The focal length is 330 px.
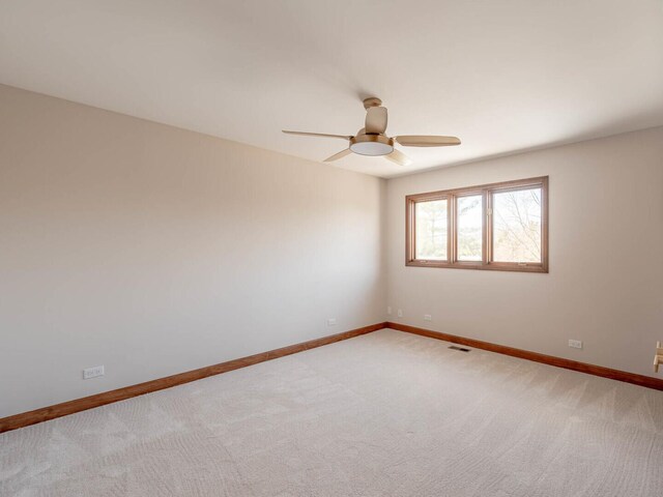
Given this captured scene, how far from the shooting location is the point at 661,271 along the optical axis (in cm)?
321

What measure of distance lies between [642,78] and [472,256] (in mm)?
2747

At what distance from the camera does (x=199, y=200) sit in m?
3.48

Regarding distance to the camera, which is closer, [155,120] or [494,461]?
[494,461]

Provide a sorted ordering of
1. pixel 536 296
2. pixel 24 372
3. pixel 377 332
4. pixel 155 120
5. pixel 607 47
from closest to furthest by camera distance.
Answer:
pixel 607 47 < pixel 24 372 < pixel 155 120 < pixel 536 296 < pixel 377 332

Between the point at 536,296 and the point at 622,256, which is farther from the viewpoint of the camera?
the point at 536,296

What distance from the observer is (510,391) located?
315cm

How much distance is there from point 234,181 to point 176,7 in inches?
85.2

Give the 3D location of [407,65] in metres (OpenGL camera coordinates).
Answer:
(0.51, 1.23, -2.20)

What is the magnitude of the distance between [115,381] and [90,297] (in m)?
0.79

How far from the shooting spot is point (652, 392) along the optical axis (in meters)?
3.11

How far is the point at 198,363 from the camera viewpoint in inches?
137

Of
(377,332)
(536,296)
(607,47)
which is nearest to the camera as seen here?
(607,47)

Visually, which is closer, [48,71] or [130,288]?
[48,71]

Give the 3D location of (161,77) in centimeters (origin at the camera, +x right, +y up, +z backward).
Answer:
(-124, 125, -237)

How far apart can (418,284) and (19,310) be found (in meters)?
4.70

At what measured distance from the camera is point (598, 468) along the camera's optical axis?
2.05m

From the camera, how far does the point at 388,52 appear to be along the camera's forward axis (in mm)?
2053

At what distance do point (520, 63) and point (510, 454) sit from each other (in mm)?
2614

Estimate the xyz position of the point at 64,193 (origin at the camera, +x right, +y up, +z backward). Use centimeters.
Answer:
(-221, 46, -271)

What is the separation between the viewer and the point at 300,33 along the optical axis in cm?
188

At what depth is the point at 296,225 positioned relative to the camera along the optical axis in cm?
439

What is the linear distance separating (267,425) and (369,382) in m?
1.21
